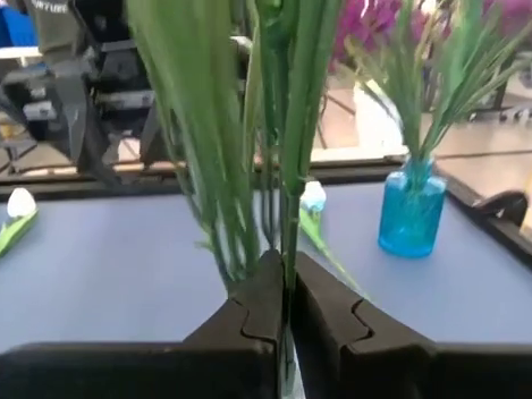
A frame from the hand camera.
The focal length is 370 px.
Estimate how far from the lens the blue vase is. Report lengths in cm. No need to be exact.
Roughly 39 cm.

